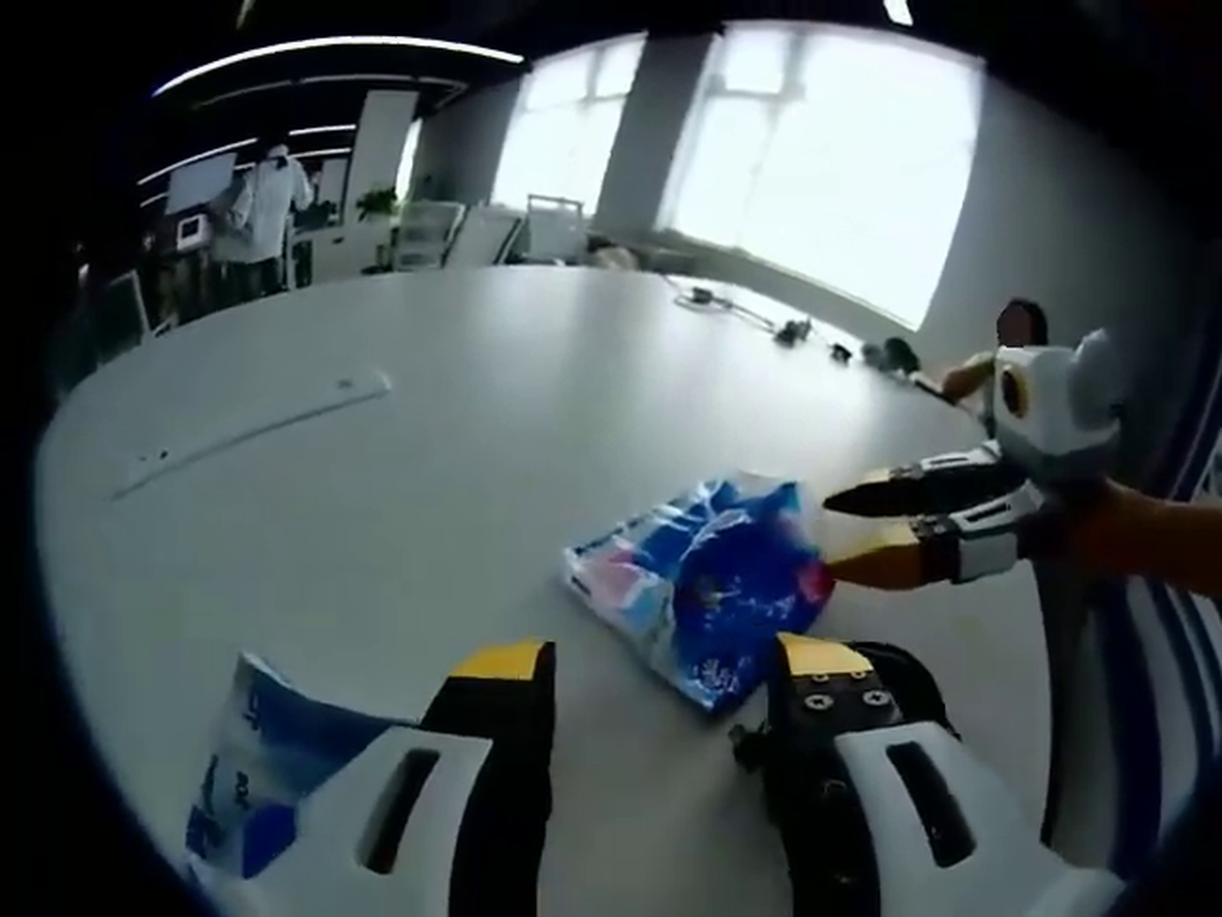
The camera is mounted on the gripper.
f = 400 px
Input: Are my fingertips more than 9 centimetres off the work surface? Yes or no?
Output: No
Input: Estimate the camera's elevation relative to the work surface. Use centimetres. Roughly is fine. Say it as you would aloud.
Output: Sixteen centimetres
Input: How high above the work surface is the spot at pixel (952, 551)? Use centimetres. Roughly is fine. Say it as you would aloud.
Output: Eight centimetres
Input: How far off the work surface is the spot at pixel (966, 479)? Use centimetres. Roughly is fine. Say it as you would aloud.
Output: Nine centimetres
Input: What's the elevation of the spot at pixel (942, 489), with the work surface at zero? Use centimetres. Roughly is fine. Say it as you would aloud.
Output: Eight centimetres
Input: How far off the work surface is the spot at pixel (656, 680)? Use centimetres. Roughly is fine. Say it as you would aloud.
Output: Zero centimetres
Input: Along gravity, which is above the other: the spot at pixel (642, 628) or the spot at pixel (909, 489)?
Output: The spot at pixel (909, 489)
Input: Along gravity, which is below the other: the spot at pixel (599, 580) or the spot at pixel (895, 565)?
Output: The spot at pixel (599, 580)
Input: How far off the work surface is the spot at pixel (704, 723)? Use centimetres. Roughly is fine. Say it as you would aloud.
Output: Zero centimetres
